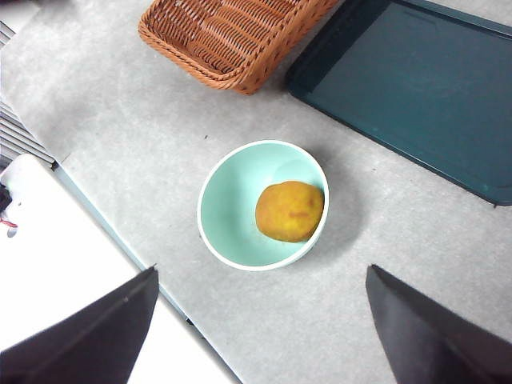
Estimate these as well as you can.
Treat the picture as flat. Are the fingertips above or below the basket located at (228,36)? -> Below
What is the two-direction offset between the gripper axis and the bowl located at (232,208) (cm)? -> Left 3.0 cm; down 7.3 cm
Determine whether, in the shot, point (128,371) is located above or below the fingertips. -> Below
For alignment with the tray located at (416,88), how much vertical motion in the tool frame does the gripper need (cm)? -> Up 3.7 cm
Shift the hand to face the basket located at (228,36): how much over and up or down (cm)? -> Left 4.3 cm; up 8.9 cm
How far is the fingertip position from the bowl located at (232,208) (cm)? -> 23.5 cm
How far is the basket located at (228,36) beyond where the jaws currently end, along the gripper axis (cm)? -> 39.5 cm
